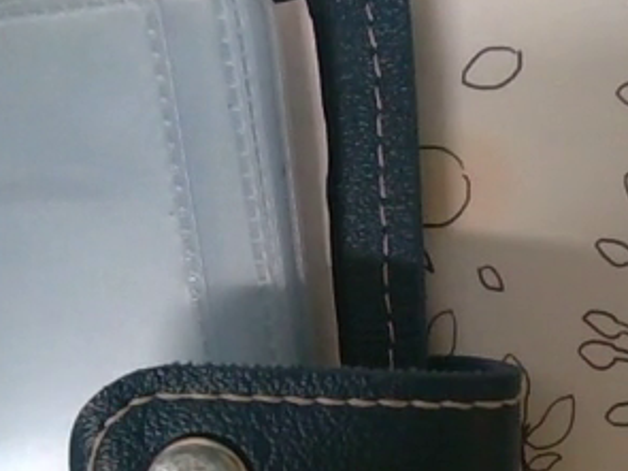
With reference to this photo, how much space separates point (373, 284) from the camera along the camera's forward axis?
84 mm

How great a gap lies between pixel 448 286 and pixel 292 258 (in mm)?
18

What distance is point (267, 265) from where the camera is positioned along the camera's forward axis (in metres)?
0.082

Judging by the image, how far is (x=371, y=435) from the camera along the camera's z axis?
71 mm

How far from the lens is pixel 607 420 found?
8.2 cm

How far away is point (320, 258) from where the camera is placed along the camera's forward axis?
0.276 ft

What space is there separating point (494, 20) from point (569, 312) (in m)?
0.031

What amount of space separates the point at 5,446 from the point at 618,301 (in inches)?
2.65

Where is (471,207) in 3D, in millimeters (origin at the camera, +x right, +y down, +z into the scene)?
(17, -3, 88)

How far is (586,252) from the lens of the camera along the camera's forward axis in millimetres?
83

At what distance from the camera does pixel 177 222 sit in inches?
3.30

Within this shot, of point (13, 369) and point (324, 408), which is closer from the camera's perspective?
point (324, 408)

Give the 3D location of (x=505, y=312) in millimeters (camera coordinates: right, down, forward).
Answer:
(20, 8, 86)

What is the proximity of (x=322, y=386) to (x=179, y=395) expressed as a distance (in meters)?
0.012

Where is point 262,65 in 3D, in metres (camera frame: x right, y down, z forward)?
(-0.005, -0.016, 0.082)

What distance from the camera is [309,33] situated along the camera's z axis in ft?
0.279

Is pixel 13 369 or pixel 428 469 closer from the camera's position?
pixel 428 469

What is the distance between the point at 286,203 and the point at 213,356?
1.7 cm

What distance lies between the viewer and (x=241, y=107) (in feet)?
0.268

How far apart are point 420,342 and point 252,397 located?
0.020m
